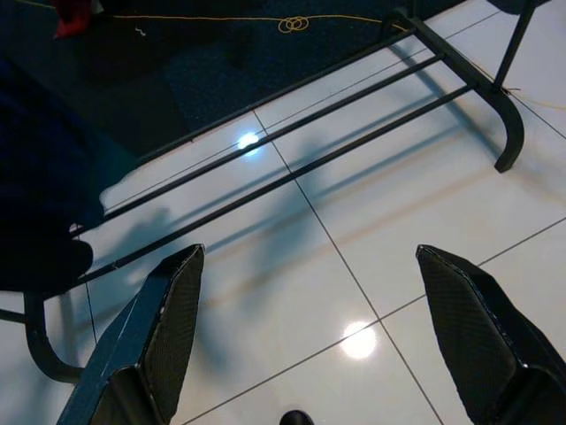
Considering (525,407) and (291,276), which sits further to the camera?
(291,276)

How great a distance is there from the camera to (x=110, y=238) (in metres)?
0.85

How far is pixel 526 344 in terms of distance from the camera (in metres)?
0.07

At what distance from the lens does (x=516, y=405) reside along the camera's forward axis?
0.238 ft

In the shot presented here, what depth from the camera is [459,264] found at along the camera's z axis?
0.312ft

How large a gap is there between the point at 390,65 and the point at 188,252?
977mm

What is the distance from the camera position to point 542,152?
0.75 m

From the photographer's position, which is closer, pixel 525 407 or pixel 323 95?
pixel 525 407

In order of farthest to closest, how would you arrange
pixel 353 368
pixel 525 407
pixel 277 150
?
pixel 277 150
pixel 353 368
pixel 525 407

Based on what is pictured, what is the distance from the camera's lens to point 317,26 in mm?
1070

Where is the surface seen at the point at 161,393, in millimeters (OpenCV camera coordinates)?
(-26, 40, 75)

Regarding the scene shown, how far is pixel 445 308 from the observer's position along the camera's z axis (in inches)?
3.83

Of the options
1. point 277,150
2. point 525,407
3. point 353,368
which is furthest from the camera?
point 277,150

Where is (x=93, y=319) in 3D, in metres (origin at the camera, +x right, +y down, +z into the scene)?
(-0.408, 0.240, 0.762)

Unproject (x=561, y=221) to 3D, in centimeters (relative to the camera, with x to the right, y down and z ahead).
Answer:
(53.2, 2.7, 67.6)

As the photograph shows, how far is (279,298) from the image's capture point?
2.336 feet

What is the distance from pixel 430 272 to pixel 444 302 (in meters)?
0.01

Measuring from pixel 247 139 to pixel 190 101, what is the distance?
8.99 inches

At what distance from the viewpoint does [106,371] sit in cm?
6.6

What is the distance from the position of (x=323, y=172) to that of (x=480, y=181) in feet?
1.10

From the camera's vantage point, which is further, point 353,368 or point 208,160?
point 208,160

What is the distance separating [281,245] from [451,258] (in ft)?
2.19

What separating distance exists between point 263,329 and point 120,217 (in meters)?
0.45
